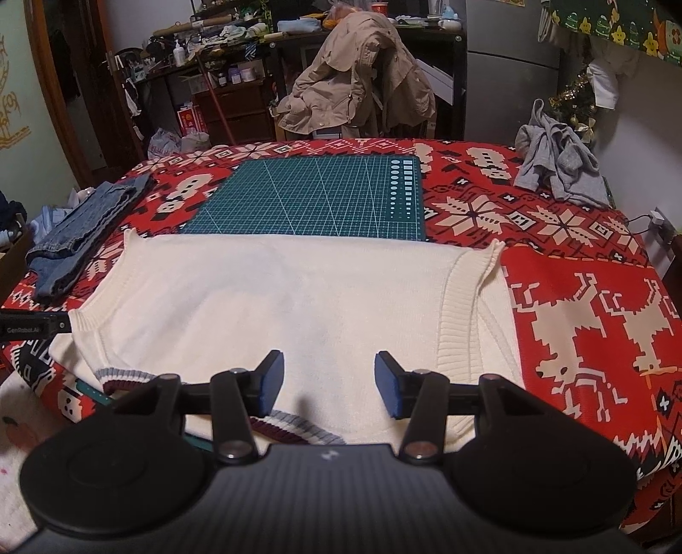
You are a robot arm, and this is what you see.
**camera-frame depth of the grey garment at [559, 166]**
around 346 millimetres

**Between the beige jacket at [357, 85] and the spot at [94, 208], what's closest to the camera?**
the spot at [94, 208]

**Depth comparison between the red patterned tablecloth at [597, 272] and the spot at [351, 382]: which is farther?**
the red patterned tablecloth at [597, 272]

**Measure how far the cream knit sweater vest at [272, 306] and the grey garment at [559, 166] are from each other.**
around 432 millimetres

